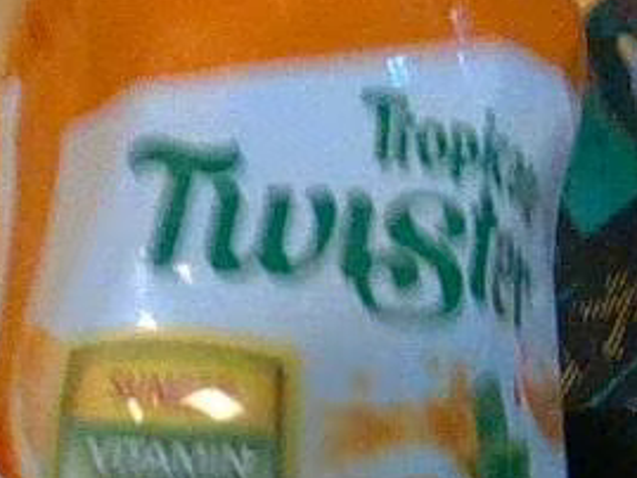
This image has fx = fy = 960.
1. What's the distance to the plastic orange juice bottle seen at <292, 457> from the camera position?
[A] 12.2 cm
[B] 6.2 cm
[B]
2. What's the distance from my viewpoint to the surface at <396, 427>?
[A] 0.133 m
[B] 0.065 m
[B]
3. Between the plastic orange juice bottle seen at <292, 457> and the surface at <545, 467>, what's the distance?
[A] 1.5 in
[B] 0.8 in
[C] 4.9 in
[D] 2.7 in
[B]
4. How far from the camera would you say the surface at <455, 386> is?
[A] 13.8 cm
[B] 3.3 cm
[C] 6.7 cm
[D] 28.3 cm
[C]
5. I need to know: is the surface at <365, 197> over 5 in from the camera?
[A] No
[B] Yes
[A]
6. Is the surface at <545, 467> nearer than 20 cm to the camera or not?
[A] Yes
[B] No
[A]
